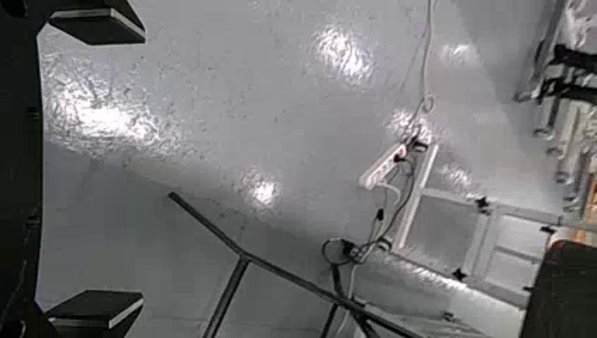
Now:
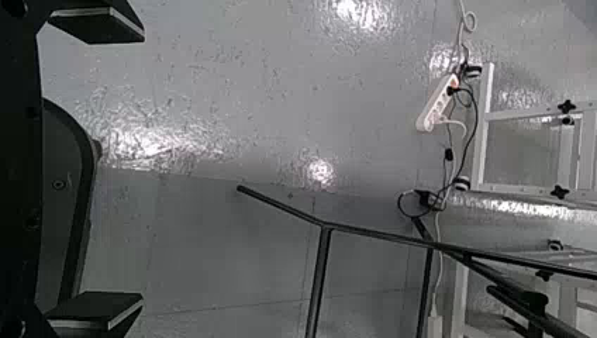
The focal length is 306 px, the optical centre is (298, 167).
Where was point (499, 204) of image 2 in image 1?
[412, 270]
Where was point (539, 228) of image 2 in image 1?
[440, 299]
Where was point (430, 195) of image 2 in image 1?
[353, 247]
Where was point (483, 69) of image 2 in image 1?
[429, 148]
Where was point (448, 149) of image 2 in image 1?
[381, 210]
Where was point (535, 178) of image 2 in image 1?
[447, 254]
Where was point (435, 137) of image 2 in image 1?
[373, 195]
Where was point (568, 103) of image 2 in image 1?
[483, 200]
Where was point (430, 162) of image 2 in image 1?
[362, 217]
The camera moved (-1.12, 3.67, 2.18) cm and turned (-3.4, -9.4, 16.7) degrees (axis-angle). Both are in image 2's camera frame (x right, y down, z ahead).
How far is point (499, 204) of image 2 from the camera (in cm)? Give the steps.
Same point in image 1: (412, 270)
Lens distortion: small
Corrected for the turn = (412, 270) rotated by (3.4, 9.4, -16.7) degrees = (495, 211)
Shift in y = 211 - 204 = 7 px, too small to triangulate
Estimated depth ≈ 136.7 cm
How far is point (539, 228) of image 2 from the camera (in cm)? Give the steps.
Same point in image 1: (440, 299)
Lens distortion: small
Corrected for the turn = (440, 299) rotated by (3.4, 9.4, -16.7) degrees = (536, 233)
Shift in y = 233 - 228 = 5 px, too small to triangulate
Estimated depth ≈ 158.8 cm
